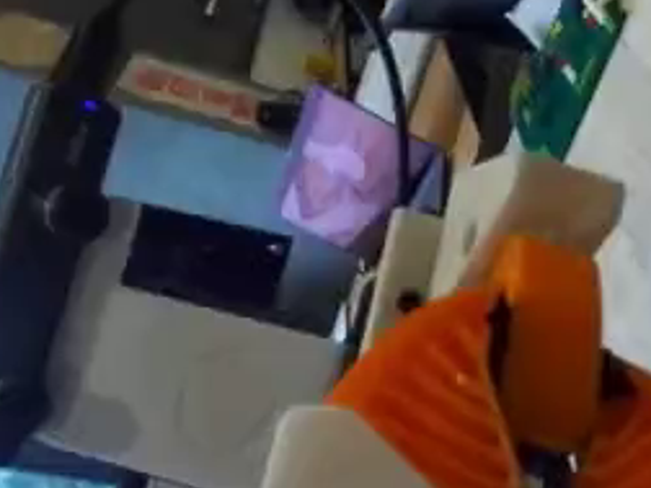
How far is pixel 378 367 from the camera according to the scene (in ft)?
0.566

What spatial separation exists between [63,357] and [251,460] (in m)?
0.071

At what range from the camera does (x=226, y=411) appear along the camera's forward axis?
1.004 ft

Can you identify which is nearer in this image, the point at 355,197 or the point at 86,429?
the point at 86,429

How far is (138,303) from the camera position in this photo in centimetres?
32.3

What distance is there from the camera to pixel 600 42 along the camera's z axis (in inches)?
27.70

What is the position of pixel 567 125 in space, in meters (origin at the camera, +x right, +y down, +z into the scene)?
(0.190, -0.095, 0.734)

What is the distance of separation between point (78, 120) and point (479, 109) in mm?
1265

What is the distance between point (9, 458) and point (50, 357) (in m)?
0.034

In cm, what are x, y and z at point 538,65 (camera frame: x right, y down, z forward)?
(18.5, -15.7, 81.4)

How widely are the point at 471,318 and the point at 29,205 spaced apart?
0.632ft

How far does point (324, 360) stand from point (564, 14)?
1.913 feet

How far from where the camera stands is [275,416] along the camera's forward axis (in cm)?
30.1

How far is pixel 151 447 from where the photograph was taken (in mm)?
311

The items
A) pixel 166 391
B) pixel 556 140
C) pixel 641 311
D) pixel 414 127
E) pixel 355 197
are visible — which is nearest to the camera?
pixel 166 391

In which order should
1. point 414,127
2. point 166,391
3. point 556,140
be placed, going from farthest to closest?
1. point 414,127
2. point 556,140
3. point 166,391

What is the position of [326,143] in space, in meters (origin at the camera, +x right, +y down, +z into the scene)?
(0.007, -0.177, 1.713)

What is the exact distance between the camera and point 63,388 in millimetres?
324

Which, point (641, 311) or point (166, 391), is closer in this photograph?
point (166, 391)

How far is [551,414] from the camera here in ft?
0.560

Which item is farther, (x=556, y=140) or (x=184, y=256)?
(x=184, y=256)

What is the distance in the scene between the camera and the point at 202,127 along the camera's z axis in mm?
3275

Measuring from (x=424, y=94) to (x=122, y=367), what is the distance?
68.19 inches
